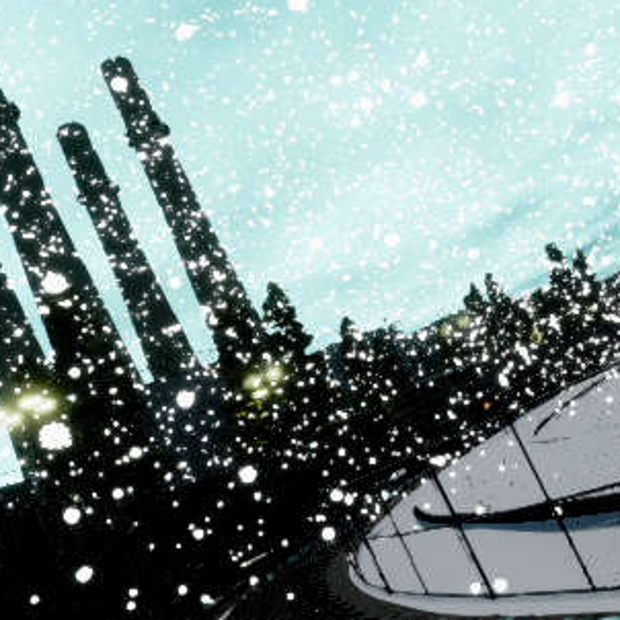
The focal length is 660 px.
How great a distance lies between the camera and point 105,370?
4331 centimetres

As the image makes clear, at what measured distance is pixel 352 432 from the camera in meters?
38.8

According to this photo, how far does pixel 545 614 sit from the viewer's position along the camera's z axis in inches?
257

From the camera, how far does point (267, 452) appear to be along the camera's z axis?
4131 centimetres

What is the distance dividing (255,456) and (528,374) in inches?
861

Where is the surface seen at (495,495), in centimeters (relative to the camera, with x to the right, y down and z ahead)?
(455, 460, 1520)

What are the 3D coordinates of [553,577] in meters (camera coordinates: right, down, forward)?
(3.00, 3.35, 7.53)

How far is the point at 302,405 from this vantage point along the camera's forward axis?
4800cm

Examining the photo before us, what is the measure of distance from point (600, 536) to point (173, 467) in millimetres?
33921

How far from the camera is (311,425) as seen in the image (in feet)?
156

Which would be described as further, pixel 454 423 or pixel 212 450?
pixel 212 450

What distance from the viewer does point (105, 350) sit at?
41154mm

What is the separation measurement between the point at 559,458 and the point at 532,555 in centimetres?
731

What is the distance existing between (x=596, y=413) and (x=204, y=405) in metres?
29.5

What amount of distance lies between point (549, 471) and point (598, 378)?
1216 inches

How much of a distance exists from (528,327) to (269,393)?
44084 millimetres

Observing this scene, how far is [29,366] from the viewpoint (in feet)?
147

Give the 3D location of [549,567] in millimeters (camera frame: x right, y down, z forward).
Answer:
(3154, 3436, 8058)

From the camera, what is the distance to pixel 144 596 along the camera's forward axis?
1746 cm
